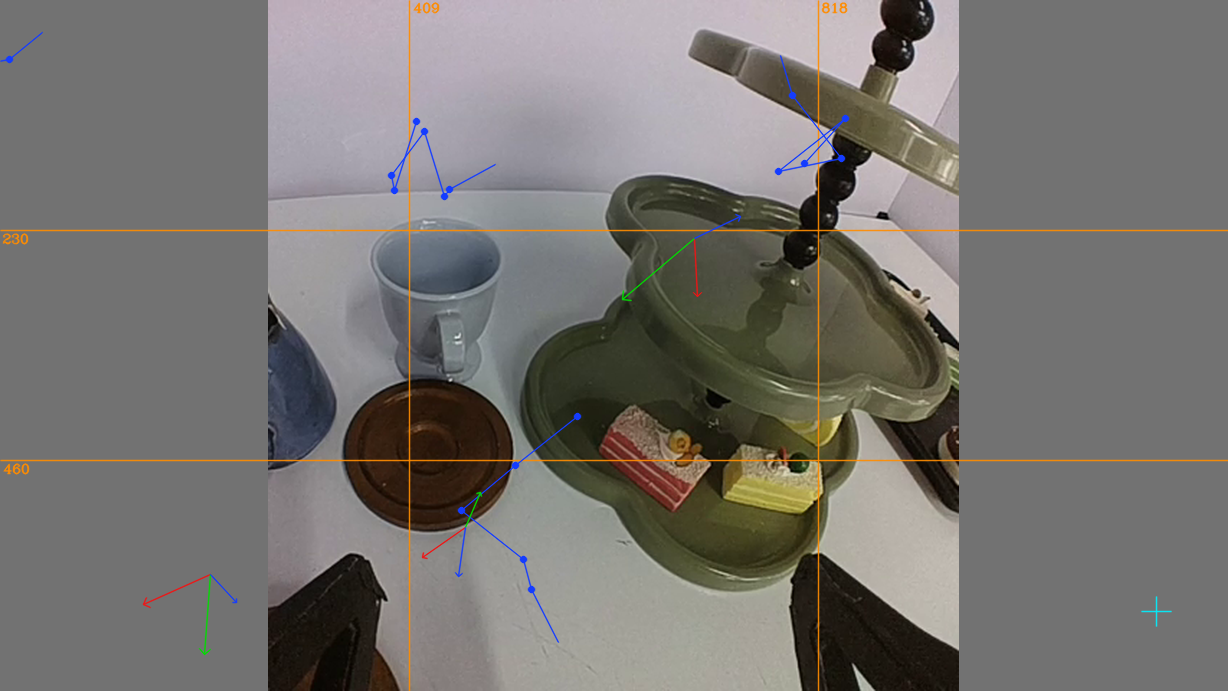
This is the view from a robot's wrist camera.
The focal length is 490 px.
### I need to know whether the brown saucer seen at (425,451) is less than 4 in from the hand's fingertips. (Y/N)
N

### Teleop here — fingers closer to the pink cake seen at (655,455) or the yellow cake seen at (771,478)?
the pink cake

